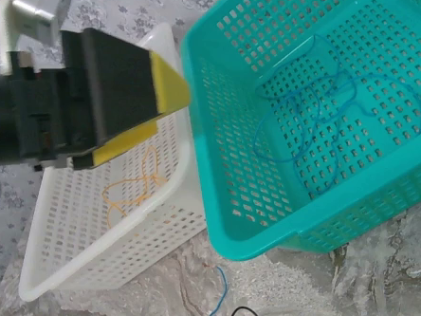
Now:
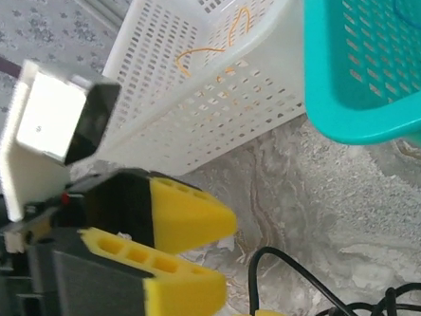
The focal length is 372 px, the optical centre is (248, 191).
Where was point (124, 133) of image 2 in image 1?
[73, 266]
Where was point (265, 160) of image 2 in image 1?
[188, 264]
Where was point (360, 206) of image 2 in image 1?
[261, 287]
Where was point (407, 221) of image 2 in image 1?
[291, 292]
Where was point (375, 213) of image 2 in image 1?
[272, 290]
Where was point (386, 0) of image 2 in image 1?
[250, 148]
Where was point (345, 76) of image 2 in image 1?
[230, 216]
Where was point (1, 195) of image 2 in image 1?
out of view
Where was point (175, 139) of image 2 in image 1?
[114, 262]
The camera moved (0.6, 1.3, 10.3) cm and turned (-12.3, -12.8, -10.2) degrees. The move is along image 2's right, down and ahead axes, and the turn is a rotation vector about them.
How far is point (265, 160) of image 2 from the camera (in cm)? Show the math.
In image 1: (188, 264)
Lens distortion: small
With the camera's turn undone = (188, 264) rotated by (12.3, 12.8, 10.2) degrees = (267, 179)
Disparity in y = 179 - 160 = 19 px
Pixels from centre = 179 - 191 = -12 px
Depth = (focal length · move down - pixels from centre · move ahead) / disparity = (372 · 1.3 - (-12) · 10.3) / 19 = (483.6 - (-123.6)) / 19 = 607.2 / 19 = 32.0 cm
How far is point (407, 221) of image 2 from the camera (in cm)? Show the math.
In image 1: (291, 292)
Lens distortion: small
With the camera's turn undone = (291, 292) rotated by (12.3, 12.8, 10.2) degrees = (363, 226)
Disparity in x = 363 - 407 = -44 px
Pixels from centre = 363 - 248 = 115 px
Depth = (focal length · move right - pixels from centre · move ahead) / disparity = (372 · 0.6 - 115 · 10.3) / (-44) = (223.2 - 1184.5) / (-44) = -961.3 / (-44) = 21.8 cm
